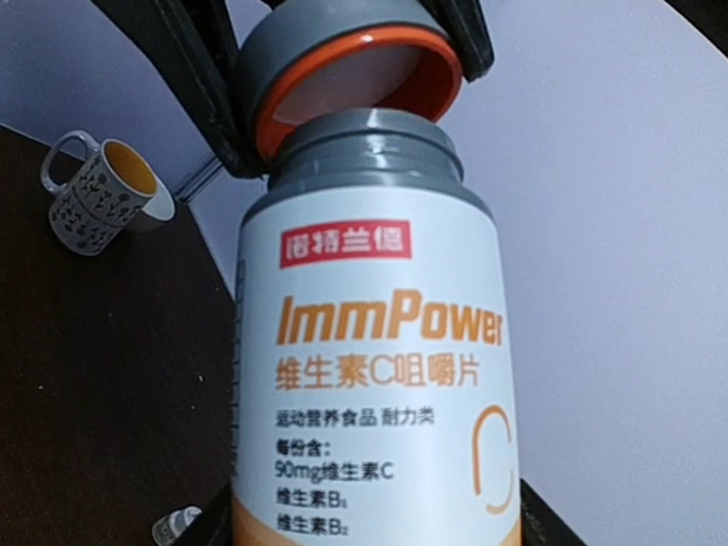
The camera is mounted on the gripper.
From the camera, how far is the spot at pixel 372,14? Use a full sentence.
From the viewpoint of this photo, the spot at pixel 372,14 is 78 millimetres away.
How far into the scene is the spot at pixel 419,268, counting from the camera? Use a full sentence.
The spot at pixel 419,268 appears at a camera distance of 69 millimetres.
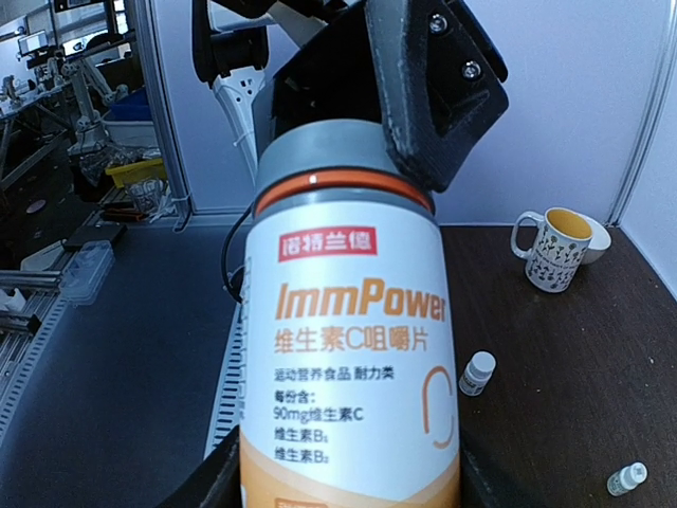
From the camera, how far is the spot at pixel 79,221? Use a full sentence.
From the viewpoint of this photo, the spot at pixel 79,221 is 1987 millimetres away.
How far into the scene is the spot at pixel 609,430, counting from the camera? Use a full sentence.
The spot at pixel 609,430 appears at a camera distance of 340 millimetres.
